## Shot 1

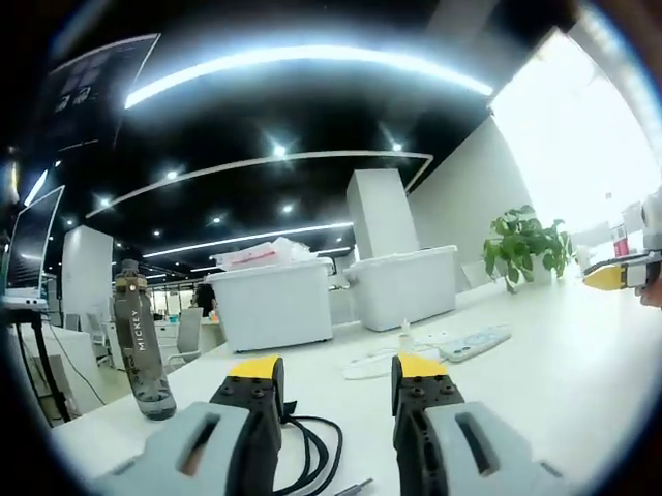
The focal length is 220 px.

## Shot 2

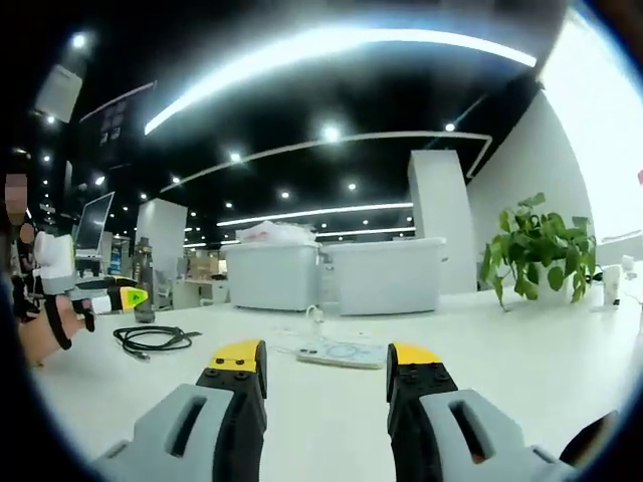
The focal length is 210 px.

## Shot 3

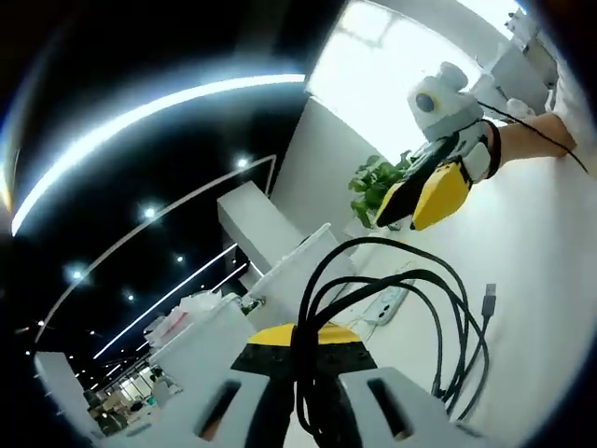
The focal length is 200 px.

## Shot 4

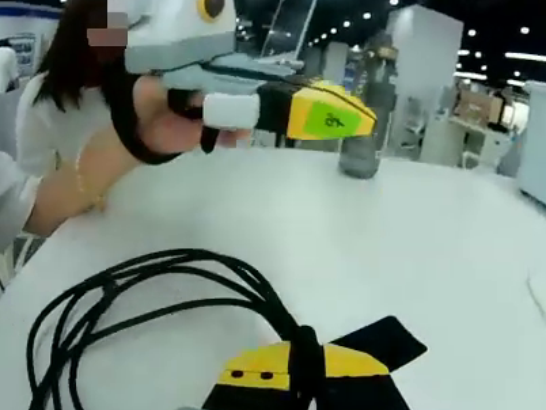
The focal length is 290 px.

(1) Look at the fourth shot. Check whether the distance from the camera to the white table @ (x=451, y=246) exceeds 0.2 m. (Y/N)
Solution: Y.
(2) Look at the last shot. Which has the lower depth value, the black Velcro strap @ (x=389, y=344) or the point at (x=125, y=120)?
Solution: The black Velcro strap @ (x=389, y=344).
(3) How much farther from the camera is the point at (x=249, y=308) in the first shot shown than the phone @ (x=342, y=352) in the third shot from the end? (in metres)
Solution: 0.33 m.
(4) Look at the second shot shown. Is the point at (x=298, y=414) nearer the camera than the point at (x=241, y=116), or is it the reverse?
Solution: The point at (x=298, y=414).
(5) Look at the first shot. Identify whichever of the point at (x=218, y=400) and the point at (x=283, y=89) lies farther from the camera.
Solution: The point at (x=283, y=89).
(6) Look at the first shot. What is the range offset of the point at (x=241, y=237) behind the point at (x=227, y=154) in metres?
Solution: Roughly 2.46 m.
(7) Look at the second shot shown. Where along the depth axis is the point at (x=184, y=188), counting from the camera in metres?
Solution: Roughly 4.07 m.
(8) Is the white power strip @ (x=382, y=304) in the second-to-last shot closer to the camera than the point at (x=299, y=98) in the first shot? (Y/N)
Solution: Y.
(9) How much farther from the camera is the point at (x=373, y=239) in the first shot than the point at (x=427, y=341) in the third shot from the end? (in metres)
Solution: 2.63 m.
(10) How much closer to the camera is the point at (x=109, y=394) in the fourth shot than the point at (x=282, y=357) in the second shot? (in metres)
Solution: 0.21 m.
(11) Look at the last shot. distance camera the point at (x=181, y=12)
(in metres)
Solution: Roughly 0.15 m.
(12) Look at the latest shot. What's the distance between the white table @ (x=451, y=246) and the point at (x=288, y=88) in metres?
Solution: Roughly 0.26 m.
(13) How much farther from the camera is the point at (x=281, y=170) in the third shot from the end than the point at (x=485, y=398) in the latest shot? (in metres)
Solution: 3.82 m.
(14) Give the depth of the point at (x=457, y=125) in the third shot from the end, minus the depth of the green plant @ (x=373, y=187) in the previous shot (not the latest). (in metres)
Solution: 1.62 m.
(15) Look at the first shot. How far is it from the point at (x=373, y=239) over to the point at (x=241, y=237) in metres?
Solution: Roughly 3.56 m.
